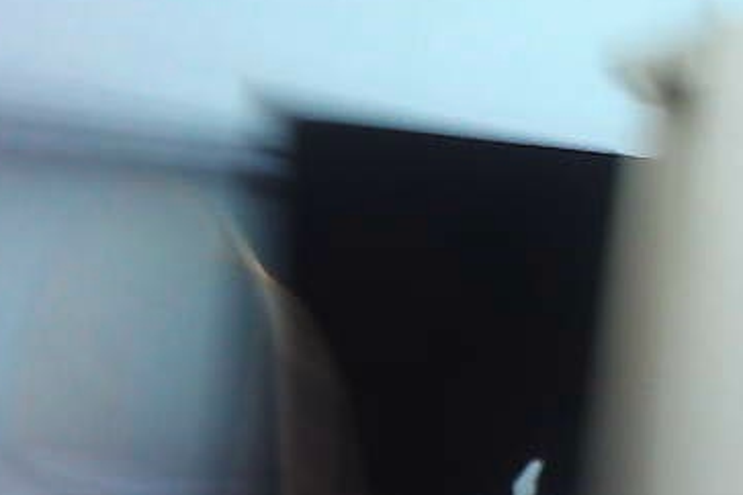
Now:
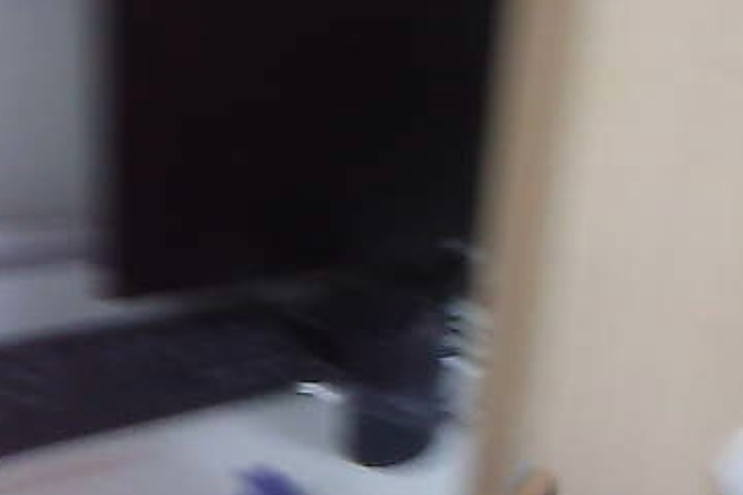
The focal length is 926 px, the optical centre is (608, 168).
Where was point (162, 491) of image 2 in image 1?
out of view
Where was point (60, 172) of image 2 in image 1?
[192, 416]
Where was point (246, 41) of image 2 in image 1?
[378, 292]
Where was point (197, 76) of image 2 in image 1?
[332, 321]
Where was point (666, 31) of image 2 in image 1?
out of view
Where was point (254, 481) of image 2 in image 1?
out of view
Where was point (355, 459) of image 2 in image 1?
out of view
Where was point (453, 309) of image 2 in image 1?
out of view
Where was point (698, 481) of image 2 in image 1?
out of view
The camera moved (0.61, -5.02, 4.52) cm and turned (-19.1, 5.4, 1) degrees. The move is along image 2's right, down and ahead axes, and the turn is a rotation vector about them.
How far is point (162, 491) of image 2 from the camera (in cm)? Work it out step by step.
In image 1: out of view, so can't triangulate
Depth by eye ≈ 59.0 cm
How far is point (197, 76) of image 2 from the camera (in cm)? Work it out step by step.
In image 1: (332, 321)
Lens distortion: small
With the camera's turn undone = (332, 321) rotated by (19.1, -5.4, -1) degrees = (233, 15)
Disparity in y = 15 - 76 = -61 px
Pixels from centre = 15 - 168 = -153 px
Depth = (focal length * move down - pixels from centre * move ahead) / disparity = (926 * (-5.02) - (-153) * 4.52) / (-61) = (-4648.52 - (-691.56)) / (-61) = -3956.96 / (-61) = 64.9 cm
